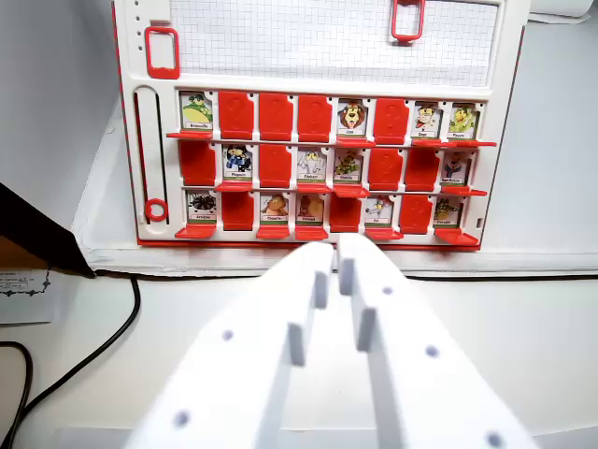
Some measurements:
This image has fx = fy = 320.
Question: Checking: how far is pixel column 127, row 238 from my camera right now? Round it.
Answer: 12 in.

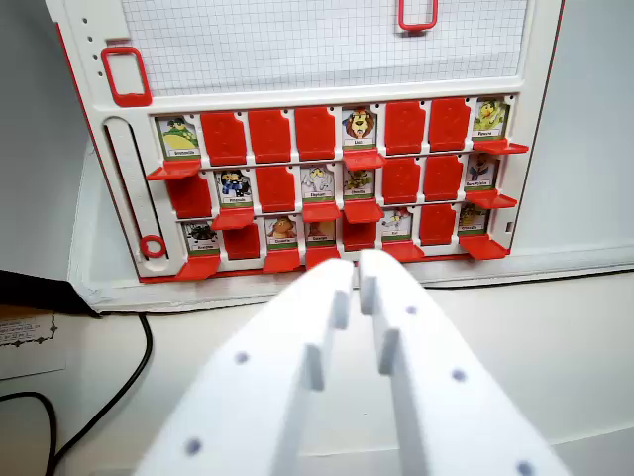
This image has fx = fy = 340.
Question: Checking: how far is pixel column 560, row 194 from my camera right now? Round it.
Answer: 12 in.

